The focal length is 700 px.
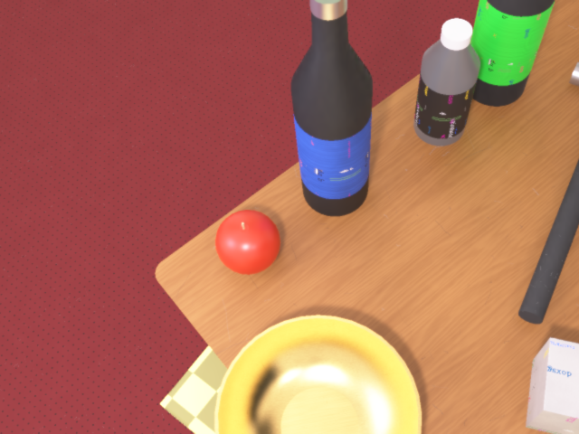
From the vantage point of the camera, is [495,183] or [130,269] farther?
[130,269]

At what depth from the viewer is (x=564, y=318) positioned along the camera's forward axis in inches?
28.14

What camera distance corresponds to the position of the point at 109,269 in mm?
1693

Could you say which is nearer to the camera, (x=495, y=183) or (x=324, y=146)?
(x=324, y=146)

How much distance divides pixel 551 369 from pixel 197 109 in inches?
56.53

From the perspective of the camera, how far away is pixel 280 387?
27.43 inches

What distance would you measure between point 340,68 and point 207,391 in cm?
34.6

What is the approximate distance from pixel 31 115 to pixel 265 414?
1504 mm

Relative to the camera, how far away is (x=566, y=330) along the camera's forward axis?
0.709m

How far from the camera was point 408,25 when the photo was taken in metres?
1.991

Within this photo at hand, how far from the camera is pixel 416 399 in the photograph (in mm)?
631

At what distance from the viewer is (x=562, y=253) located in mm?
723

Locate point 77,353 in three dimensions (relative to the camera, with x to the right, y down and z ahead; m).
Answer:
(-0.481, 0.308, 1.599)

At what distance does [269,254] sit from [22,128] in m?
1.412

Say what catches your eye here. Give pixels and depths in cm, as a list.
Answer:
- bottle [446, 85]: 72.9 cm

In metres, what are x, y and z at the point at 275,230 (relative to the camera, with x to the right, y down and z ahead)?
(-0.015, 0.014, 0.737)

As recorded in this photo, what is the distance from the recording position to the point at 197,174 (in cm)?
180.4

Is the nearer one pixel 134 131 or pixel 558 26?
pixel 558 26
